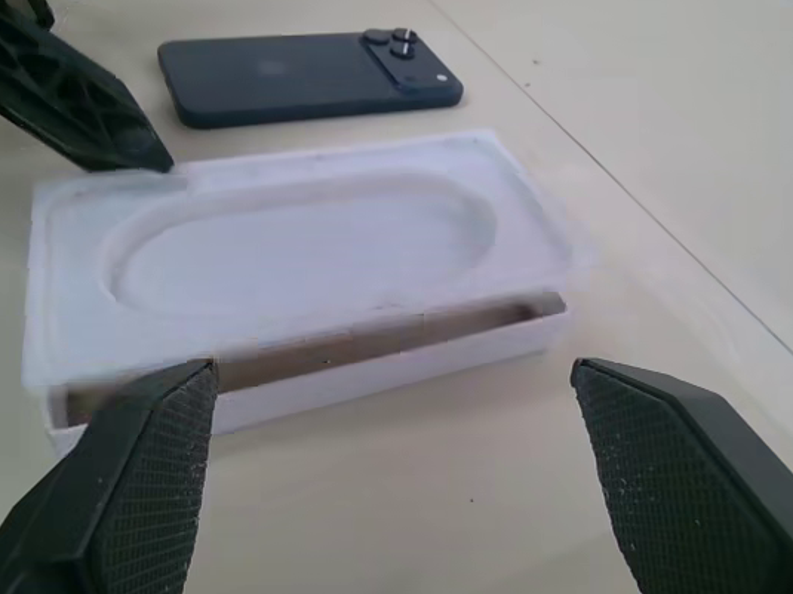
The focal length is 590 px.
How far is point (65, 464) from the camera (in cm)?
6.6
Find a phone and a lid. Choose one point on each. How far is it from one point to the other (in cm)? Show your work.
Phone: pixel (271, 79), depth ≈ 32.0 cm
Lid: pixel (209, 258), depth ≈ 19.1 cm
Offset in the image plane ≈ 11.7 cm
Depth offset = 32.0 - 19.1 = 12.9 cm
Total distance = sqrt(offset in the image plane^2 + depth offset^2) = sqrt(11.7^2 + 12.9^2) = 17.4 cm
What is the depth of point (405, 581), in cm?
15.8
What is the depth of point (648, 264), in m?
0.265
